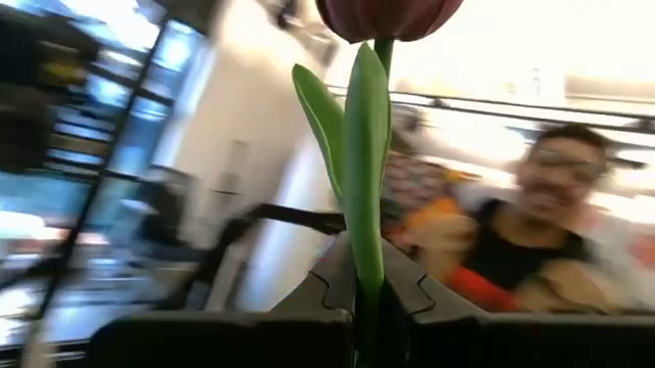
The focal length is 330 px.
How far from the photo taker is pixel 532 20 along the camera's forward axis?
2.264 meters

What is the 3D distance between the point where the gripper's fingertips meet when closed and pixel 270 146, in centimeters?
290.5

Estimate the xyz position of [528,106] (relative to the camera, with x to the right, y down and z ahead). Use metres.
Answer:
(1.407, -0.573, 2.338)

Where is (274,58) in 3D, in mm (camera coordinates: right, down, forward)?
(-479, -1102, 2831)

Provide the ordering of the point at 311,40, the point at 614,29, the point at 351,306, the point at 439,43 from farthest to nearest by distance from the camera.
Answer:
1. the point at 311,40
2. the point at 439,43
3. the point at 614,29
4. the point at 351,306

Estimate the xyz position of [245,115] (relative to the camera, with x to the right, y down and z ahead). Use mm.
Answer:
(-712, -602, 2755)

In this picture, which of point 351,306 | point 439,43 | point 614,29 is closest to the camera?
point 351,306

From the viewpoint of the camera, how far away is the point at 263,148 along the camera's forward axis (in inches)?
114.14

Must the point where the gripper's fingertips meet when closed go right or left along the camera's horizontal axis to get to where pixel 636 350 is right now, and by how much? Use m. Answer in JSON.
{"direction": "right", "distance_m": 0.023}

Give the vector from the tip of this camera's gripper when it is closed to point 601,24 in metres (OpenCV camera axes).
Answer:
(1.712, -1.060, 1.979)

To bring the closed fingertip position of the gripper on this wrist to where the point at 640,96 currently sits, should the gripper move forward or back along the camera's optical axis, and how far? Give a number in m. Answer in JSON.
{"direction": "forward", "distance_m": 1.961}

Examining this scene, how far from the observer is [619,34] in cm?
205.2

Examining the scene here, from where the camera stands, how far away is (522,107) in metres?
2.368

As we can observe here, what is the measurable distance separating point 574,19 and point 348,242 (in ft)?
9.299

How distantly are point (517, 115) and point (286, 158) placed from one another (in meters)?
1.901

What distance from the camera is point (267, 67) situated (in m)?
2.806

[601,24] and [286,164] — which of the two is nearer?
[601,24]

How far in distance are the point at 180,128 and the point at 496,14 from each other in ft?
8.029

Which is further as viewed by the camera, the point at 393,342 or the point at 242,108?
the point at 242,108

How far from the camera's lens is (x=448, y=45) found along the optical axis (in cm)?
254.2

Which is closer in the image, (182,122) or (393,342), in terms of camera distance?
(393,342)

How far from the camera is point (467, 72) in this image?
2.505m

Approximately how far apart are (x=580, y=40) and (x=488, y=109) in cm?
67.8

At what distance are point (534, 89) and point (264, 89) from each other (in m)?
2.072

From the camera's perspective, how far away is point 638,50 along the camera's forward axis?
202.7 cm

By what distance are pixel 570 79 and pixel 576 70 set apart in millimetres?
63

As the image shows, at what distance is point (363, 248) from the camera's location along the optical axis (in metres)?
0.077
